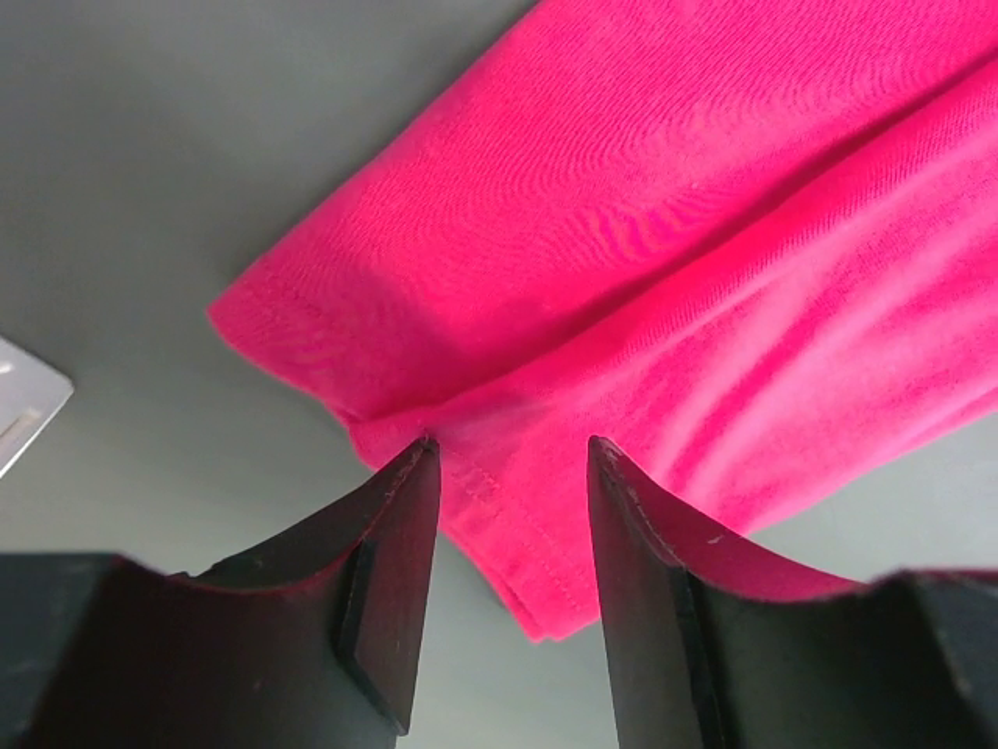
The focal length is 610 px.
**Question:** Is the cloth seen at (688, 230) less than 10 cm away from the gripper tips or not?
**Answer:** Yes.

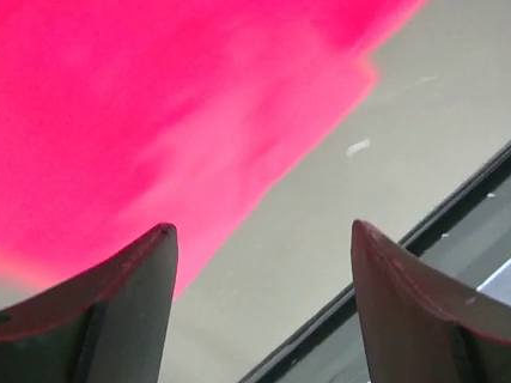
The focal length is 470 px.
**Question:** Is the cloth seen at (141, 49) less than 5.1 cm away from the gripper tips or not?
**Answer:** No.

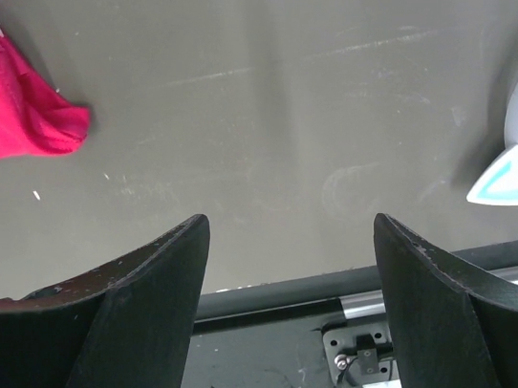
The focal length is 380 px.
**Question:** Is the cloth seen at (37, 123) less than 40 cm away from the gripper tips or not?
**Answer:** Yes.

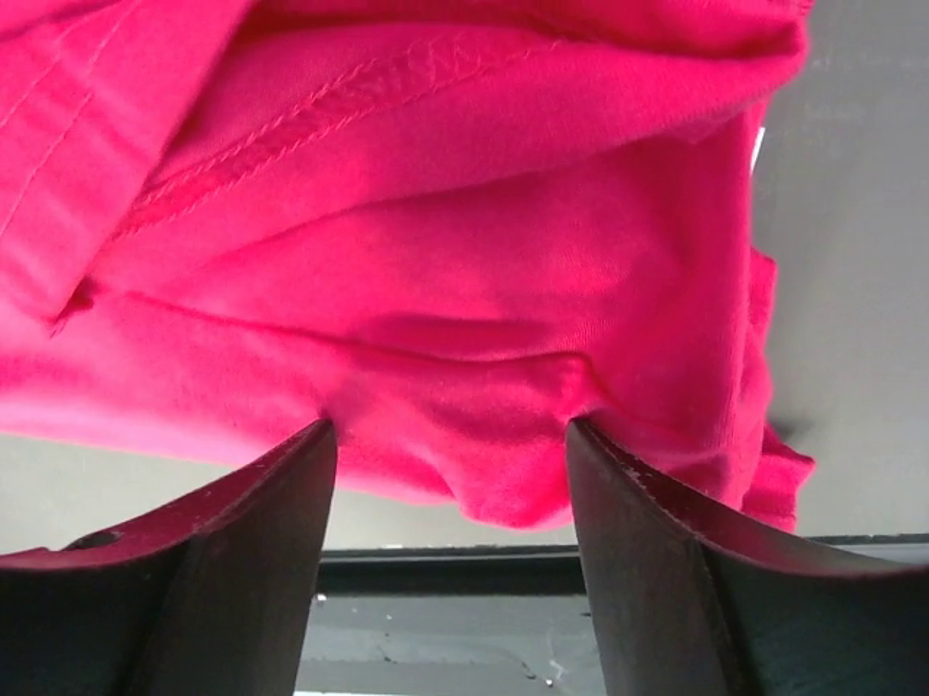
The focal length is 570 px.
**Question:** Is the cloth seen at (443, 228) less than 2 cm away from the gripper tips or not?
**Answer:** No.

